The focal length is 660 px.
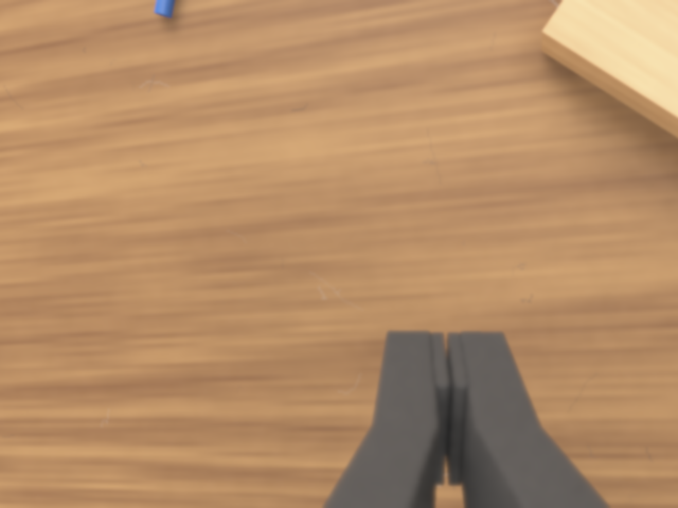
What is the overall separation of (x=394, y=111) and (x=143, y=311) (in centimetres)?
10.6

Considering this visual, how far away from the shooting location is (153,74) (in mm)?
213

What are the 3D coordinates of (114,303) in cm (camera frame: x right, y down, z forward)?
(-7.5, 1.7, 22.5)

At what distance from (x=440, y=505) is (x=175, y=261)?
0.113 metres

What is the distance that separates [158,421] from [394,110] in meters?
0.129

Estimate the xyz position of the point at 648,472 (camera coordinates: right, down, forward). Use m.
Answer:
(0.087, 0.061, 0.179)

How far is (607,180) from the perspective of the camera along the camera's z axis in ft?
0.576

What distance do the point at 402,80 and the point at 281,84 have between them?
3.7cm

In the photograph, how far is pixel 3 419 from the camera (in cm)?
24.3

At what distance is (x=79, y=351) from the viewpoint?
23.1cm

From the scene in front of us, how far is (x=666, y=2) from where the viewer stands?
14.7 centimetres

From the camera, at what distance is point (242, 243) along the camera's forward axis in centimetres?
20.9

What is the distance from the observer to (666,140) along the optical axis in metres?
0.170

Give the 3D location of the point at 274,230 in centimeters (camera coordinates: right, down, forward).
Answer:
(-2.0, -0.7, 20.5)

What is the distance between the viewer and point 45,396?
23.7 centimetres

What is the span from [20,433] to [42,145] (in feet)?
0.338

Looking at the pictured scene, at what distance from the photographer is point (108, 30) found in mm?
216
